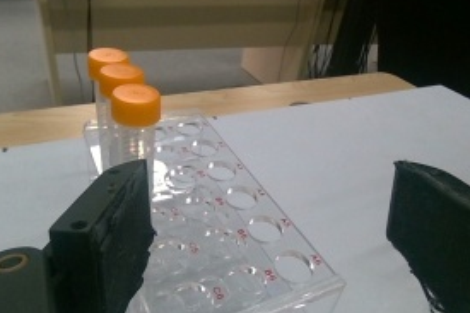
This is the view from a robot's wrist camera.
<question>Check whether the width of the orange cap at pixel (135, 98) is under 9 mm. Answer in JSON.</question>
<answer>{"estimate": false}</answer>
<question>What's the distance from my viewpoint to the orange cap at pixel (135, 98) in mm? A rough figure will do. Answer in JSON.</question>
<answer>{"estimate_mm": 155}</answer>
